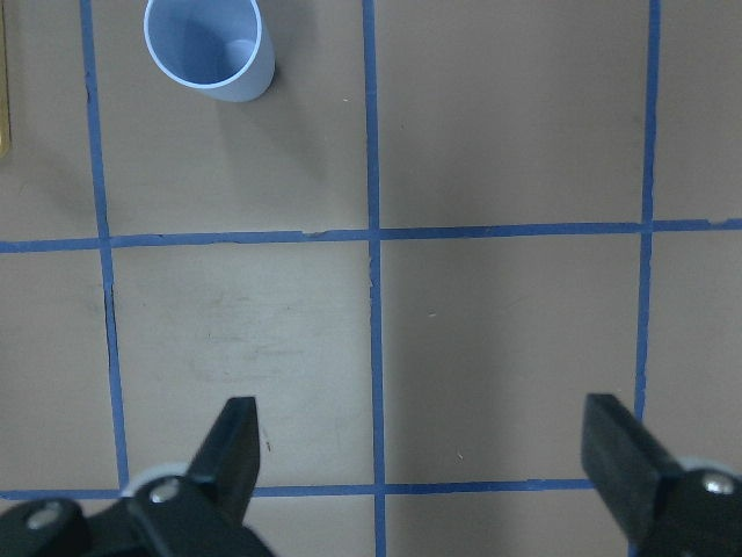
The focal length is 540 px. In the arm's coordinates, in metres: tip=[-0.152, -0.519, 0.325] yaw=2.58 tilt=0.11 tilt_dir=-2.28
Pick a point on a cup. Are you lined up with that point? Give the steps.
Cup: at (210, 45)
Spot straight below the gripper: (396, 285)
Gap right in the picture ~ -0.149 m
Gap up in the picture ~ 0.204 m
Picture right, in the arm's axes = (cos(yaw), sin(yaw)) = (cos(2.58), sin(2.58)) = (-0.846, 0.533)
Picture up, in the arm's axes = (-sin(yaw), cos(yaw)) = (-0.533, -0.846)
Move = gap right * picture right + gap up * picture up = -0.149 * (-0.846, 0.533) + 0.204 * (-0.533, -0.846) = (0.017, -0.252) m
Goal = tip + move = (-0.152, -0.519) + (0.017, -0.252) = (-0.135, -0.771) m
Length of the move = sqrt(0.017**2 + (-0.252)**2) = 0.253 m
Lined up (within 0.02 m)? 0.253 >= 0.02, so no
